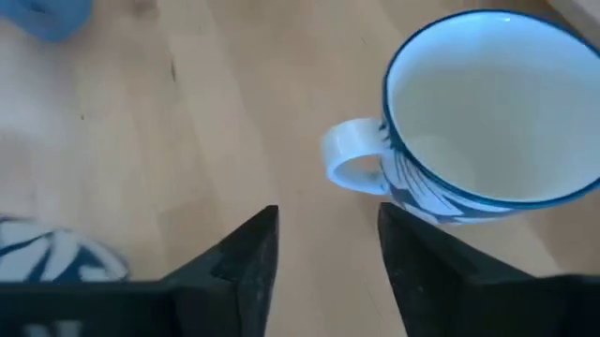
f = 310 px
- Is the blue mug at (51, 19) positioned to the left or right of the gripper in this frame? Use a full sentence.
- From the hand's current position, the blue mug at (51, 19) is to the left.
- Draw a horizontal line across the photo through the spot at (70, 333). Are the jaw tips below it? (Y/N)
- N.
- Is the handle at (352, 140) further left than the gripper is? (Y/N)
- N
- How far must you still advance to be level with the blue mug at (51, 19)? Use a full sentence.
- The along-axis distance from the fingertips to the blue mug at (51, 19) works out to 20.9 cm.
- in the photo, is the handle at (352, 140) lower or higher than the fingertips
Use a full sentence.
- In the photo, the handle at (352, 140) appears higher than the fingertips.
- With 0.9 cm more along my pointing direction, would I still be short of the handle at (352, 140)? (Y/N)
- Y
